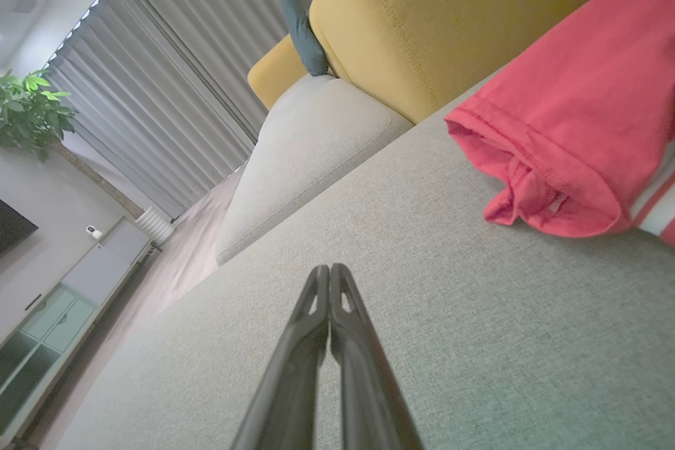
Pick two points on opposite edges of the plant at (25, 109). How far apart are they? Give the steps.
Actual span: about 70.2 cm
Edge pixels: (19, 149), (32, 72)
Apparent span = sqrt((32 - 19)^2 + (149 - 72)^2) = 78 px
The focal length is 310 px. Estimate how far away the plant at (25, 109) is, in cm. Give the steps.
Distance from the camera = focal length * actual span / apparent span = 310 * 70.2 / 78 = 279.0 cm
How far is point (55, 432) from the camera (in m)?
1.576
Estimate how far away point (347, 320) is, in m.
0.079
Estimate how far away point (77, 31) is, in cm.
298.8
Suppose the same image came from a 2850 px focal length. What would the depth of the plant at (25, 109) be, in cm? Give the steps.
Distance from the camera = focal length * actual span / apparent span = 2850 * 70.2 / 78 = 2565.0 cm
